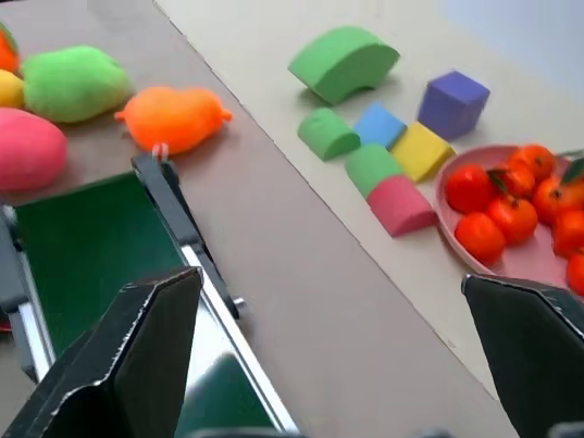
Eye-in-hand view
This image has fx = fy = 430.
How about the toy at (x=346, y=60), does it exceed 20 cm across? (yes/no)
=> no
